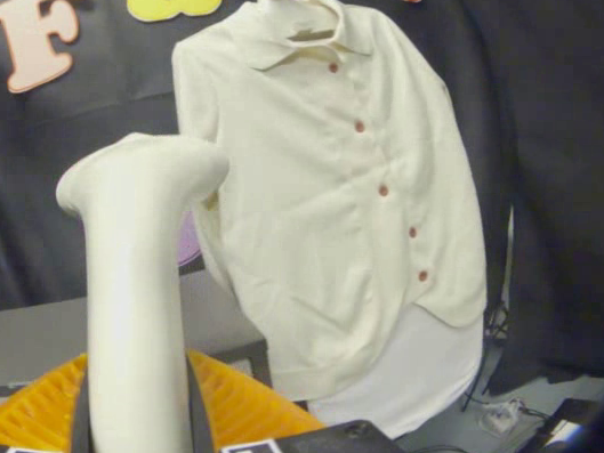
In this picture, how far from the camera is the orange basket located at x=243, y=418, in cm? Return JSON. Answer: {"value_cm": 9.8}
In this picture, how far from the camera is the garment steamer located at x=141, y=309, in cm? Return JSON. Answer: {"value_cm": 11.7}
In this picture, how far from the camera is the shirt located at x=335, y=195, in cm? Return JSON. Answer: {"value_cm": 48.8}
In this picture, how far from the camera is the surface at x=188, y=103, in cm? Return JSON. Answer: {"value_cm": 43.5}
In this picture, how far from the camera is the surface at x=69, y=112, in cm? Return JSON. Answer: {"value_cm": 65.3}
